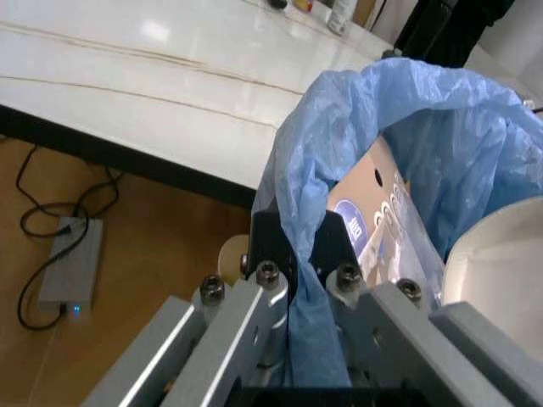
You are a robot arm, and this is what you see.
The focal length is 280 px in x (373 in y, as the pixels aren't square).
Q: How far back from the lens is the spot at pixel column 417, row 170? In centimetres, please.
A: approx. 19.1 cm
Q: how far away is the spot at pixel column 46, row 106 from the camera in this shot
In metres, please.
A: approx. 0.271 m
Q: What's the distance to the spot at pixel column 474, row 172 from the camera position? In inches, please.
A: approx. 7.0 in
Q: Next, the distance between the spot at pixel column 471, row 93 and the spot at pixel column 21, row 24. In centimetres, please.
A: approx. 44.9 cm
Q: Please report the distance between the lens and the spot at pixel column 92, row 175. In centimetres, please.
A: approx. 113.0 cm
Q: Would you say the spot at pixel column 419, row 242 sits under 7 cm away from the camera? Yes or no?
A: no
